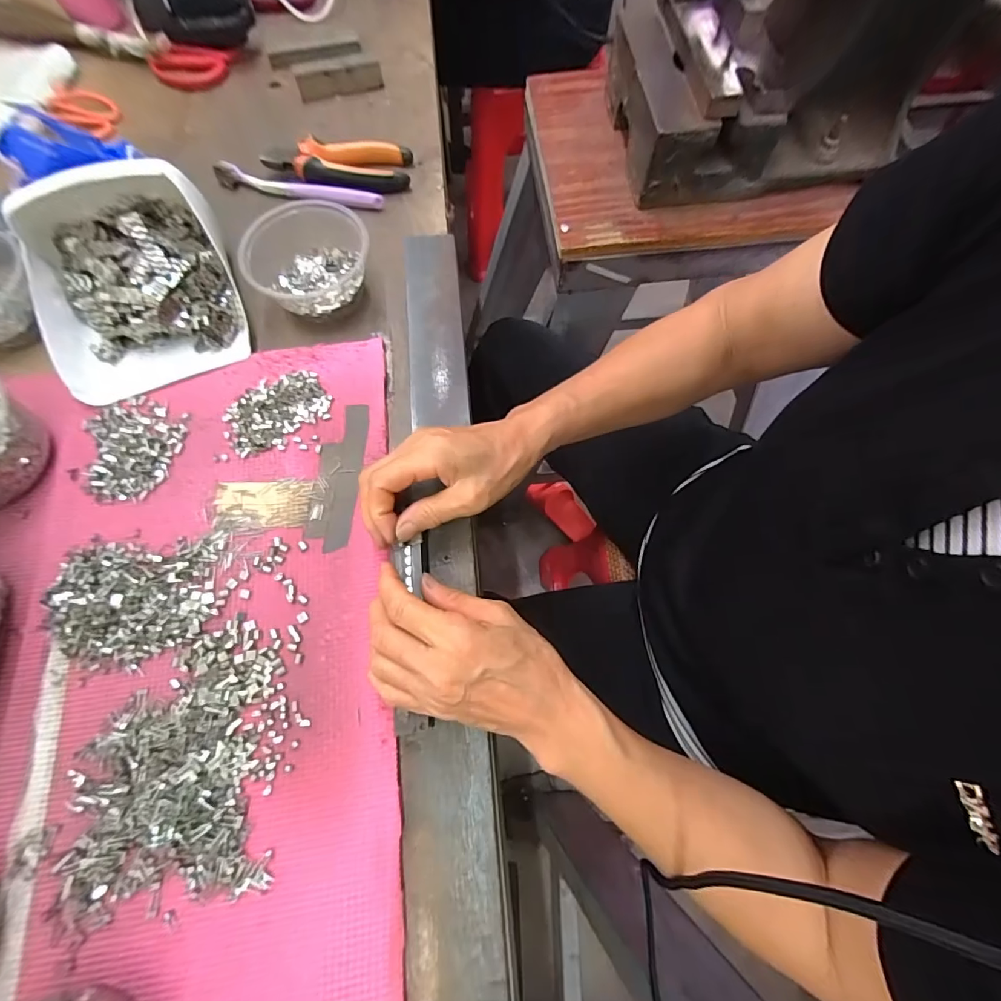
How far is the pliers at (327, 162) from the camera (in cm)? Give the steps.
Opposite edges: (259, 158), (410, 177)
True size across the view: about 15.7 cm
Size in the image = sqrt((410 - 259)^2 + (177 - 158)^2) = 152 px
Focal length: about 450 px
Distance = focal length * true size / size in the image = 450 * 15.7 / 152 = 46.5 cm
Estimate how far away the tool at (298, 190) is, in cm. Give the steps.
Opposite edges: (214, 173), (383, 208)
True size across the view: about 17.7 cm
Size in the image = sqrt((383 - 214)^2 + (208 - 173)^2) = 173 px
Distance = focal length * true size / size in the image = 450 * 17.7 / 173 = 46.0 cm
